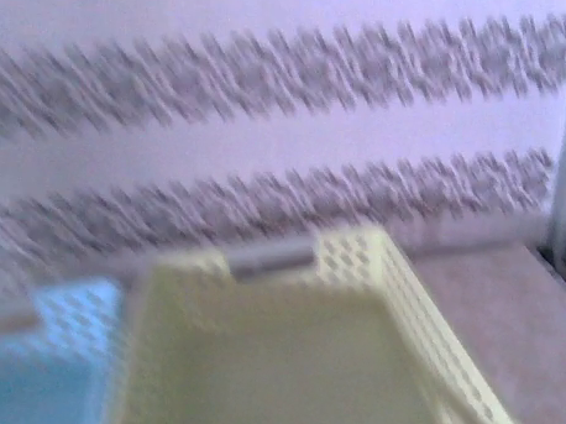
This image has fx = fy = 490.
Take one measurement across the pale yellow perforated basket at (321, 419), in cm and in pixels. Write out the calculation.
True span ≈ 21.6 cm
Edges: (119, 396), (493, 393)
Span in pixels = √((493 - 119)² + (396 - 393)²) = 374 px
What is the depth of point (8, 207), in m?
0.483
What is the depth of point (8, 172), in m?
0.467
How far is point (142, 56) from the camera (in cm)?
43.4
